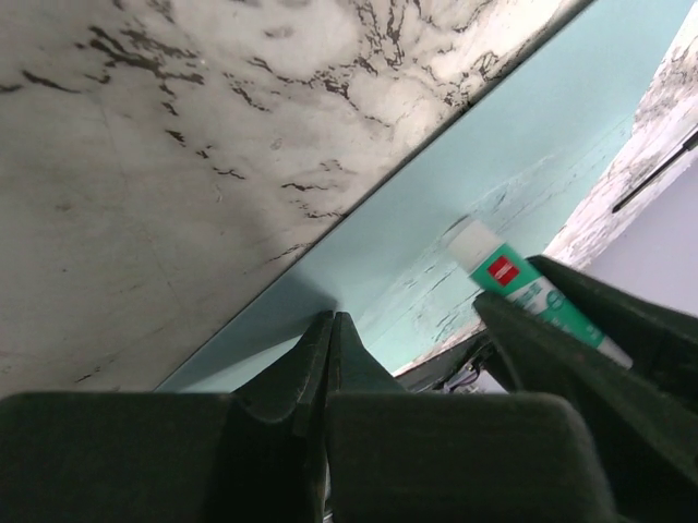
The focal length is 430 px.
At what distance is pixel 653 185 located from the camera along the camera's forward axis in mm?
515

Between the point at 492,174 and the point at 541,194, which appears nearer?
the point at 492,174

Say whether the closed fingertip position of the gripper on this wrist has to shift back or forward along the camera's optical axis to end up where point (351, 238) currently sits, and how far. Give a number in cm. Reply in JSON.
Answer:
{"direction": "back", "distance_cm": 2.8}

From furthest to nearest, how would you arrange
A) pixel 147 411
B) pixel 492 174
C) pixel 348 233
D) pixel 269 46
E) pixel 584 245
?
pixel 584 245 > pixel 492 174 > pixel 348 233 > pixel 269 46 > pixel 147 411

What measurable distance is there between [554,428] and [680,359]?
13.8 centimetres

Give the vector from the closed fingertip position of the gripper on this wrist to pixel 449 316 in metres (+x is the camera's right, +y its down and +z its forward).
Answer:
(0.070, 0.014, 0.129)

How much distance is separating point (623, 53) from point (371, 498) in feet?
0.590

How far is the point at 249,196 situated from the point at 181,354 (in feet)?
0.166

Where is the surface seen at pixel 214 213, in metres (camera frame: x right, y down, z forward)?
(-0.026, -0.010, 0.081)

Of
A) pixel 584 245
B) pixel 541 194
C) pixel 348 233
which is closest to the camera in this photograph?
pixel 348 233

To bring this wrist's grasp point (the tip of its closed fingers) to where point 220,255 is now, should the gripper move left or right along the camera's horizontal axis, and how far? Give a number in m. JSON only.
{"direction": "left", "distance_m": 0.021}

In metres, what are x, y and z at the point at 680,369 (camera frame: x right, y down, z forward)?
(0.107, 0.034, 0.138)

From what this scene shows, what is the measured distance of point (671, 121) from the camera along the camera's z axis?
0.301 meters

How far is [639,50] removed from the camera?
0.159m

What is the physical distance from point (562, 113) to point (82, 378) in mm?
168

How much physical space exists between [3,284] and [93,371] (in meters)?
0.034

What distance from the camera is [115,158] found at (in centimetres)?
6.1

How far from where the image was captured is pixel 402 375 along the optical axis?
13.33 inches

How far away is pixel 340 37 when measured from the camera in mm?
71

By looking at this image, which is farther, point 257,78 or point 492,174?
point 492,174

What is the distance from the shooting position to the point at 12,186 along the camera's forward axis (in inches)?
2.16

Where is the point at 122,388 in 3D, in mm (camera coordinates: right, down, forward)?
(-56, 30, 103)

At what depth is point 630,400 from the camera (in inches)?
4.80

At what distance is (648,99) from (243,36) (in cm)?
23.9

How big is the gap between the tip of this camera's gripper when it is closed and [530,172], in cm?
10.4

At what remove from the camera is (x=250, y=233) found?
0.304 ft

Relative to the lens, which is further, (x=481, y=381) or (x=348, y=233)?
(x=481, y=381)
